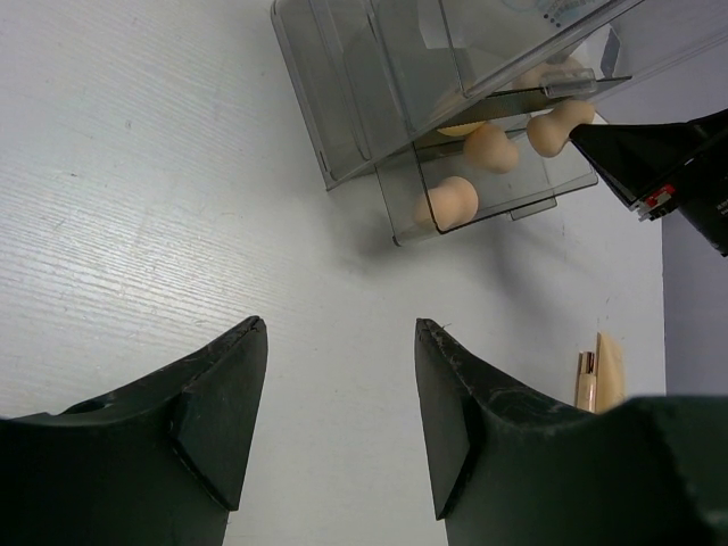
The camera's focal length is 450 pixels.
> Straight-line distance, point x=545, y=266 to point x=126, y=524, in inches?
21.7 in.
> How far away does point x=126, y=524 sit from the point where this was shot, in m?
0.065 m.
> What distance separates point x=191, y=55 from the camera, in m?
0.339 m.
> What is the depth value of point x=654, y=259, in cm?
71.3 cm.
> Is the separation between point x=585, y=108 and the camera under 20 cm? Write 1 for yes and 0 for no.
0
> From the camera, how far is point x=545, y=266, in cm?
54.4 cm.
